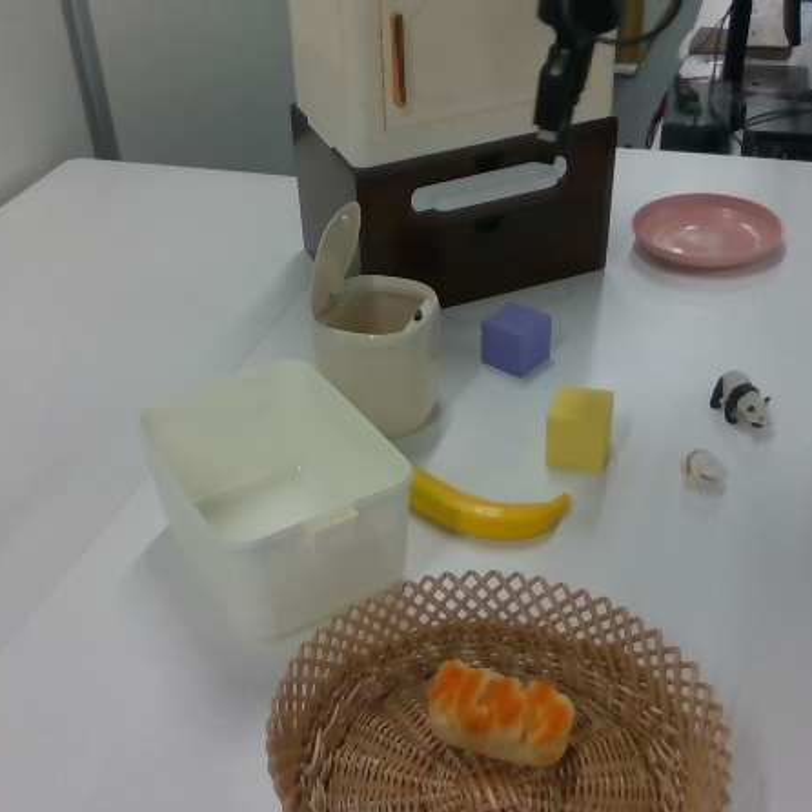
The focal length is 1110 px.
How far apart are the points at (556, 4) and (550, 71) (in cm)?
5.8
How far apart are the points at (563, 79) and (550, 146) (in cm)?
8.2
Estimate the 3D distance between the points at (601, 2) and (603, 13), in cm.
1.0
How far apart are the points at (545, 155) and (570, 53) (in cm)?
10.0
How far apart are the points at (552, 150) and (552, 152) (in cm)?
0.2
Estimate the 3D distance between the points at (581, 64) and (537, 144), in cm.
8.3
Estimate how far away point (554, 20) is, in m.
0.975
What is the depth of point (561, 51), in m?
0.986
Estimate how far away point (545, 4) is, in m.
0.977
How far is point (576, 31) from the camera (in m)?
0.972
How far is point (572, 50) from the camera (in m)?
0.980
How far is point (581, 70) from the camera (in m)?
1.004
